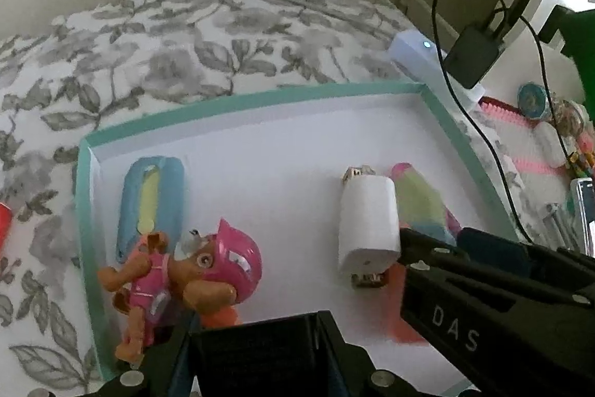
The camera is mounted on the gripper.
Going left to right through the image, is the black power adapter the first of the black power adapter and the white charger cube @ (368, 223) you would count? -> yes
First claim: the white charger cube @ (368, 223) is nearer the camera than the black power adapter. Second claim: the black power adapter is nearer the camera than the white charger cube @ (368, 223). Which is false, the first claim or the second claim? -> the first claim
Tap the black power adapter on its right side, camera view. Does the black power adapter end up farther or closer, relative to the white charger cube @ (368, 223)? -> farther
